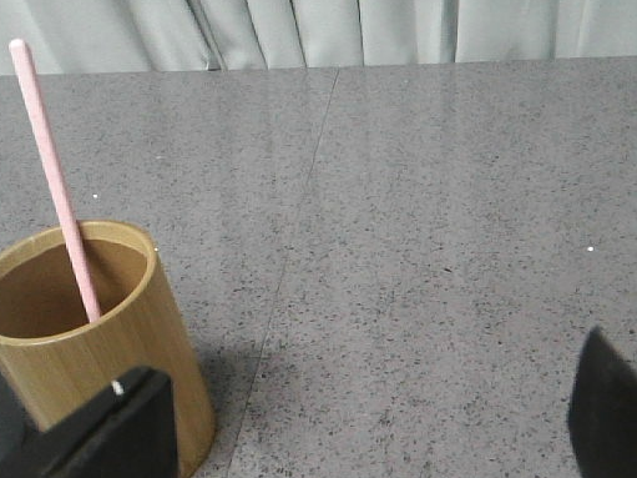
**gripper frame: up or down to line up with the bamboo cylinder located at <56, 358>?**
down

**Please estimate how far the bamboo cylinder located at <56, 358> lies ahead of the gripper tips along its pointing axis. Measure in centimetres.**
~12.0 centimetres

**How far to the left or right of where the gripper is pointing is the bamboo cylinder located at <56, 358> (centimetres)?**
left by 12.6 centimetres

